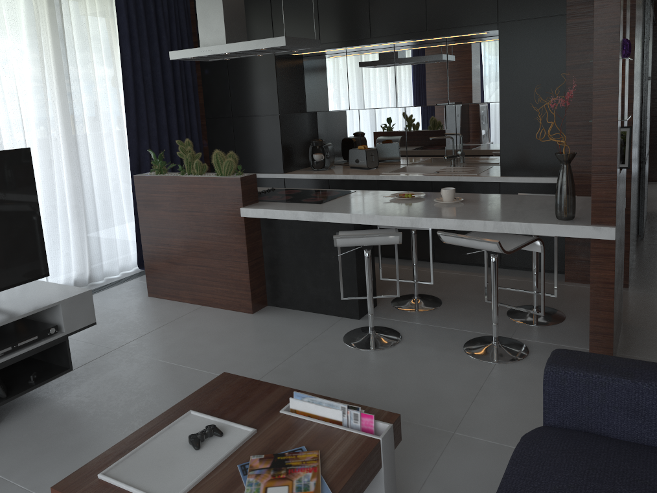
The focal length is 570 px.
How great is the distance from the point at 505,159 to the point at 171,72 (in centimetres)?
319

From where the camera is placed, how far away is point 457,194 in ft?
12.5

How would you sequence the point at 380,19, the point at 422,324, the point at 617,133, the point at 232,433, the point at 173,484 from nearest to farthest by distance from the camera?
the point at 173,484, the point at 232,433, the point at 617,133, the point at 422,324, the point at 380,19

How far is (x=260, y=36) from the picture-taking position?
5211 mm

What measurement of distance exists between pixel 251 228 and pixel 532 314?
75.5 inches

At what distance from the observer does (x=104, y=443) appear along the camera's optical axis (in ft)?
8.62

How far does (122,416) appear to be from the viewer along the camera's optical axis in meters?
2.84

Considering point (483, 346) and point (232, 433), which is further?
point (483, 346)

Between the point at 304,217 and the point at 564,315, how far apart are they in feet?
5.73

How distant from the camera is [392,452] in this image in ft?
6.57

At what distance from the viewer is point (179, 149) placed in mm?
4014

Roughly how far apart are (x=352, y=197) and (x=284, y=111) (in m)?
1.82

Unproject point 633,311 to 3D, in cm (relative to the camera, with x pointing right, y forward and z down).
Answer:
(193, 366, 41)

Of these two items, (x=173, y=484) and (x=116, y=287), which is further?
(x=116, y=287)

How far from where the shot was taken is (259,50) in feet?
12.7

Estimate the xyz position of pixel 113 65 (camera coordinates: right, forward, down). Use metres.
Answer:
(-1.87, 4.86, -1.57)

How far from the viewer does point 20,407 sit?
2990 millimetres

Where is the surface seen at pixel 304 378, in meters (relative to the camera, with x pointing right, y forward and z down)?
(-0.12, 3.09, 0.69)

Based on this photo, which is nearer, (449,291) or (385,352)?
(385,352)

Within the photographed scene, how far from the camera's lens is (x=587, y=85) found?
12.6ft

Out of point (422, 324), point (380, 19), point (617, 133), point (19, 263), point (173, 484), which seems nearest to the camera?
point (173, 484)

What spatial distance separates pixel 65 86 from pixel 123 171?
2.97 ft

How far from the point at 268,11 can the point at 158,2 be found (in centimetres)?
105
